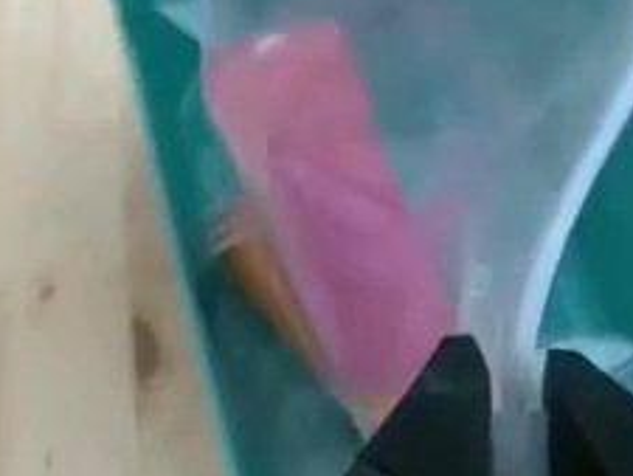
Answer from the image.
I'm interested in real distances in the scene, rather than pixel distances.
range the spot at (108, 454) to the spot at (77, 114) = 13.5 centimetres
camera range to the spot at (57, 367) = 34.0 centimetres
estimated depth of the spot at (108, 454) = 33.1 centimetres
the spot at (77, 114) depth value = 37.6 centimetres
